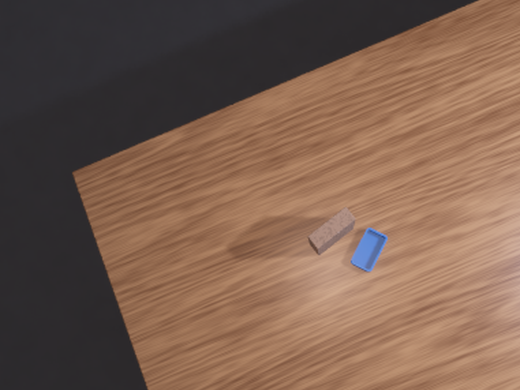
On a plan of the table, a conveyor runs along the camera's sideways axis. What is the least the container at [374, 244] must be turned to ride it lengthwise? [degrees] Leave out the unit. 62
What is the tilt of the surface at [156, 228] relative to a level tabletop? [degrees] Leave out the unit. 0
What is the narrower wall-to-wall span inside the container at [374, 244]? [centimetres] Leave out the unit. 3.2
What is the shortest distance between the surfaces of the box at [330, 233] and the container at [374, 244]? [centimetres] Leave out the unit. 2.1
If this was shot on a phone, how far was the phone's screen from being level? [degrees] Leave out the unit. 15
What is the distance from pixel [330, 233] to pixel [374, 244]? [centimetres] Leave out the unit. 12.7
